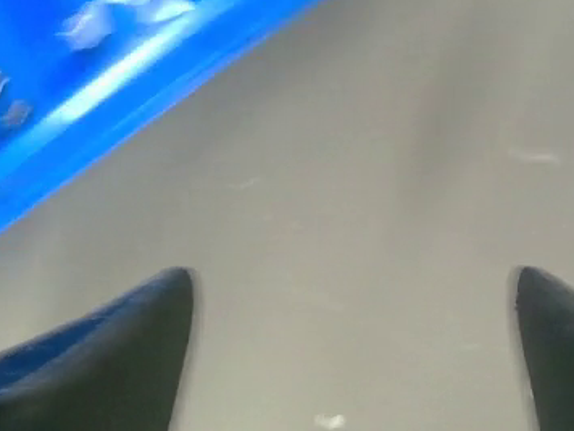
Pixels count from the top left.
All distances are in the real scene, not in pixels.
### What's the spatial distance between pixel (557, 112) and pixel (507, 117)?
2.4 centimetres.

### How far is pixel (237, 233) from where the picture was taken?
36.0 centimetres.

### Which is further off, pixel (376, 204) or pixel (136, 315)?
Pixel (376, 204).

